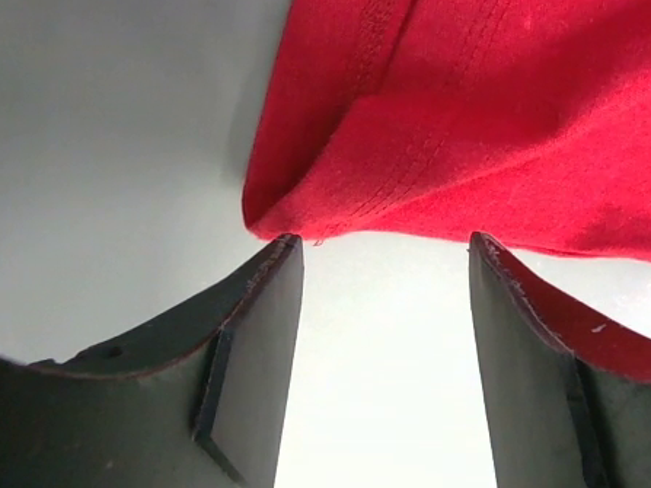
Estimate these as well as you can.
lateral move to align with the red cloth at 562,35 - 2.0 in right
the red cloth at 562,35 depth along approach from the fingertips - 2.0 in
